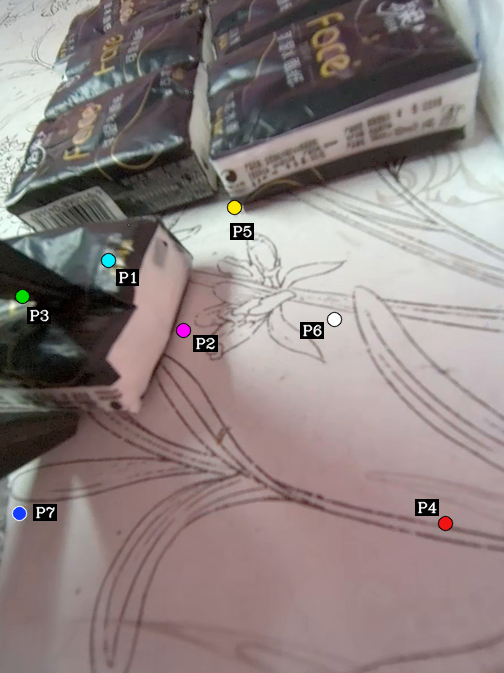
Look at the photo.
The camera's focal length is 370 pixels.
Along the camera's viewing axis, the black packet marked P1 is 9.4 cm out.
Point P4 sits 6.1 cm from the camera.
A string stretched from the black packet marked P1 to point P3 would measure 2.0 cm.
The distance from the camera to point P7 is 9.0 cm.
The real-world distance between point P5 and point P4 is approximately 10.1 cm.
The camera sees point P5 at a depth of 12.2 cm.
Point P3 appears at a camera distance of 8.8 cm.
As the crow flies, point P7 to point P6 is 8.4 cm.
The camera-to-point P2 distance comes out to 10.2 cm.
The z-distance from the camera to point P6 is 8.8 cm.
